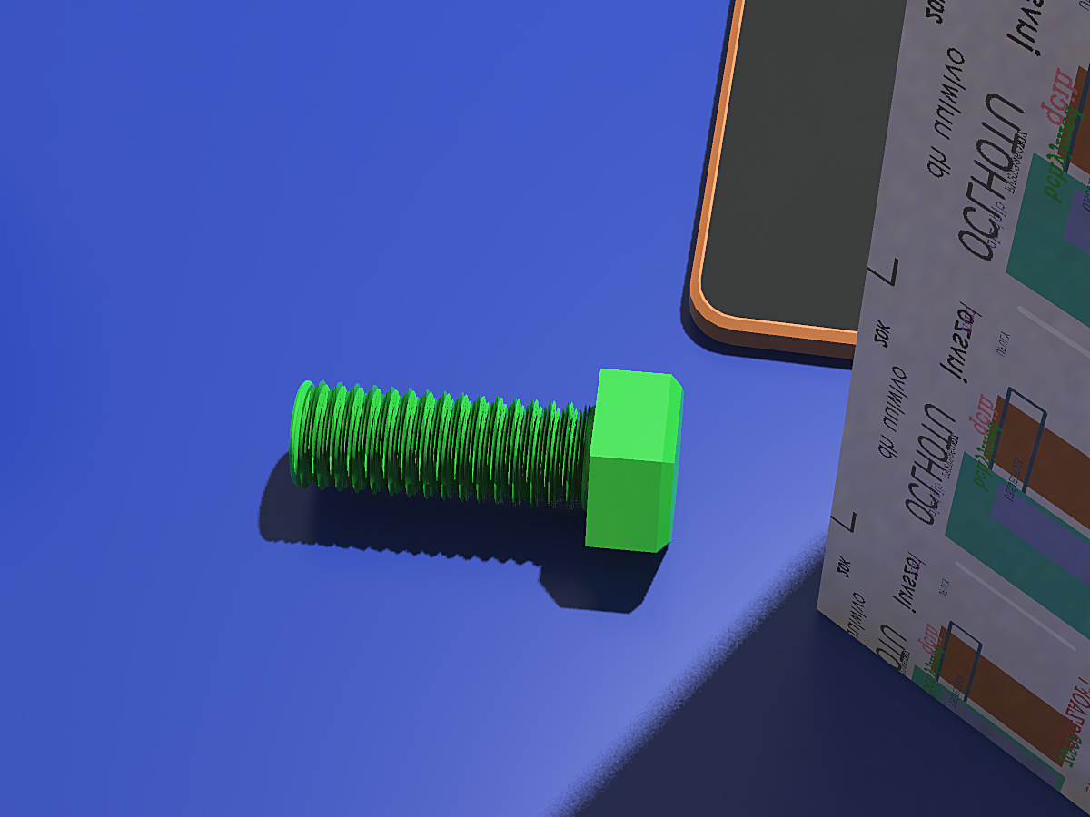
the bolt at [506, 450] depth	16 inches
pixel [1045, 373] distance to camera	13 inches
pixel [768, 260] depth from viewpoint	18 inches
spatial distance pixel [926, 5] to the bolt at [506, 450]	6 inches
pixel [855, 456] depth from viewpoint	15 inches
